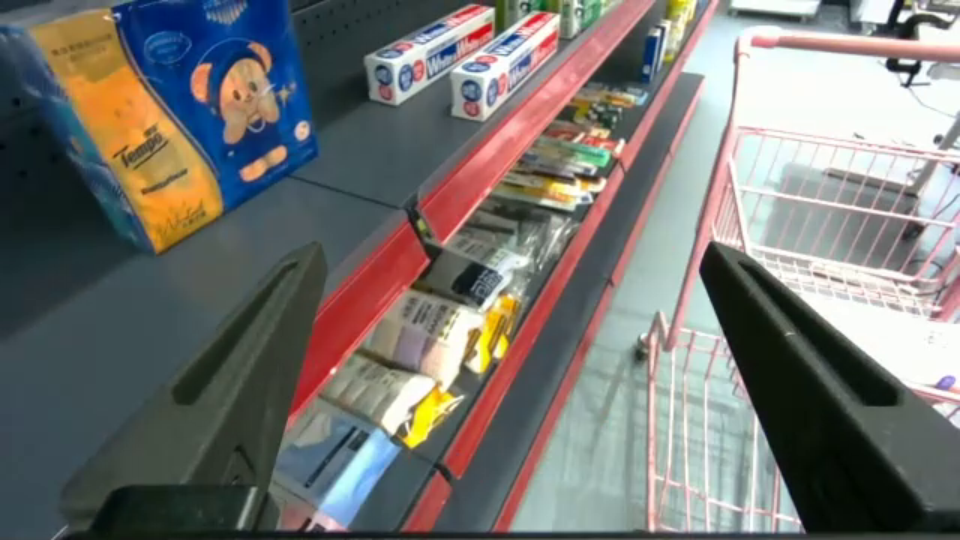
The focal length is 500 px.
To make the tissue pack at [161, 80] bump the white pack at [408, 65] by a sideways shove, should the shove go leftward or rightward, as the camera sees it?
rightward
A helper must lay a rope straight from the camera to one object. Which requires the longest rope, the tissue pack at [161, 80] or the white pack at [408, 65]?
the white pack
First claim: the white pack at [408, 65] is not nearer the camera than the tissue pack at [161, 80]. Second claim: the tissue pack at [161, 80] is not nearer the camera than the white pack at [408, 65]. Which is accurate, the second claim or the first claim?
the first claim
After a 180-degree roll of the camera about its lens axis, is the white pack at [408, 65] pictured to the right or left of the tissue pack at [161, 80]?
left
